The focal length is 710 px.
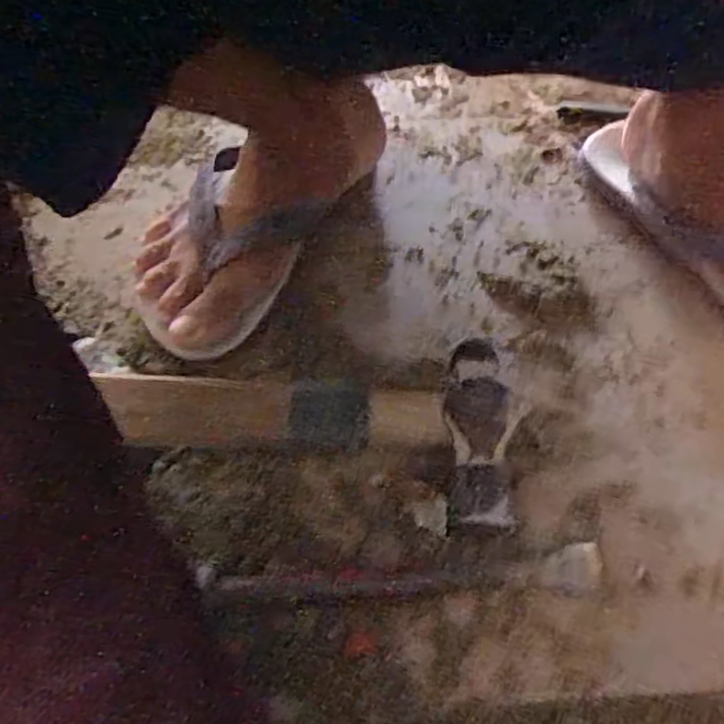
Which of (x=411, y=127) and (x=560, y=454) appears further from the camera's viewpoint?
(x=411, y=127)

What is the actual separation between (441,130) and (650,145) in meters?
0.17

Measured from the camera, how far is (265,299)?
45.5 centimetres

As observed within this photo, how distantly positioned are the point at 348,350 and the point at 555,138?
0.876 feet

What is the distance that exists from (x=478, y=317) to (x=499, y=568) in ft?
0.55

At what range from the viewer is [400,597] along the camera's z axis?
1.176ft

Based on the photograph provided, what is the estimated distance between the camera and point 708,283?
1.546ft

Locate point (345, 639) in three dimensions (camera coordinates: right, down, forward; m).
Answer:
(-0.008, 0.137, 0.347)

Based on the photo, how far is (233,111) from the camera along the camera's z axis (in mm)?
442

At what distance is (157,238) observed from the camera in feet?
1.56

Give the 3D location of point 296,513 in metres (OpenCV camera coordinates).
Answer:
(-0.036, 0.082, 0.383)

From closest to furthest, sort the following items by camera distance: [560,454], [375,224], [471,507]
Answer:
[471,507] < [560,454] < [375,224]

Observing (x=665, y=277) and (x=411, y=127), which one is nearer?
(x=665, y=277)

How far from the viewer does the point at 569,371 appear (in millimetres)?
442

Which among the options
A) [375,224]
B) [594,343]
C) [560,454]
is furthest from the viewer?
[375,224]

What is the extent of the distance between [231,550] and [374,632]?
0.08 m

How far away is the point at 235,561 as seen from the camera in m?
0.36

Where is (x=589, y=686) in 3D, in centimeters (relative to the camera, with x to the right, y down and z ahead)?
(10.9, 15.6, 33.9)

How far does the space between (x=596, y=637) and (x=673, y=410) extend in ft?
0.50

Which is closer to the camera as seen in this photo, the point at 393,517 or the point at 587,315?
the point at 393,517

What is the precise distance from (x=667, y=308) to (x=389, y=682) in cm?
29.8

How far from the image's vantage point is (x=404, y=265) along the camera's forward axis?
48.6 centimetres

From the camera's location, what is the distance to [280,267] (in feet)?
1.52
